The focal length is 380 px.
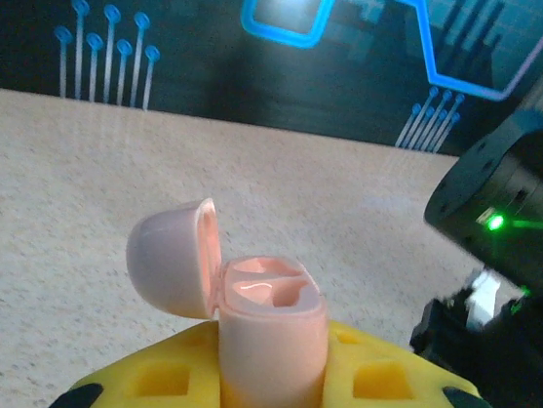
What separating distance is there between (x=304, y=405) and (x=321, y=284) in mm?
333

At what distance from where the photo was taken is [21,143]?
415 millimetres

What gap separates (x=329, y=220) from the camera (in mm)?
491

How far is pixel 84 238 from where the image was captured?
0.339m

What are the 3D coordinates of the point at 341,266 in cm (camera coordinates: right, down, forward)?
(7.8, 7.0, 42.3)

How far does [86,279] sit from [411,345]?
0.819ft

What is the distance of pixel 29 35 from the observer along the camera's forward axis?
46.7cm

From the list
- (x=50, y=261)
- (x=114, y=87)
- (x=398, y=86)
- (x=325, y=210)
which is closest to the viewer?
(x=50, y=261)

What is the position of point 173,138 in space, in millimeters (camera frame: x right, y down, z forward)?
(-138, -92, 529)

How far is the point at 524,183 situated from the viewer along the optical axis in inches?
6.14

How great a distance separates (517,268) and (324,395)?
143 millimetres

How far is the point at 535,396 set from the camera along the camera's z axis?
185 millimetres

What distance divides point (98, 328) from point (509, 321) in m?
0.267

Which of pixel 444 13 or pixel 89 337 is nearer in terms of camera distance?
pixel 89 337

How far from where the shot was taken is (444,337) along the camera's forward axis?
0.737ft

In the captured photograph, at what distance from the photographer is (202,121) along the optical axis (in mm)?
599

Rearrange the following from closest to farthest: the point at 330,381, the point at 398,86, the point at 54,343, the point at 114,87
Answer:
the point at 330,381 → the point at 54,343 → the point at 114,87 → the point at 398,86

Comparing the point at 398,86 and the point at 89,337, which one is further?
the point at 398,86

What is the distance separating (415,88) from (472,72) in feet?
0.407

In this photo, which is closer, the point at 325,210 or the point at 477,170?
the point at 477,170

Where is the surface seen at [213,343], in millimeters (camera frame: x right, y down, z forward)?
(-11, 28, 75)

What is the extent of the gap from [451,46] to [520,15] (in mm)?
137

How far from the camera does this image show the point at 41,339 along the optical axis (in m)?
0.258
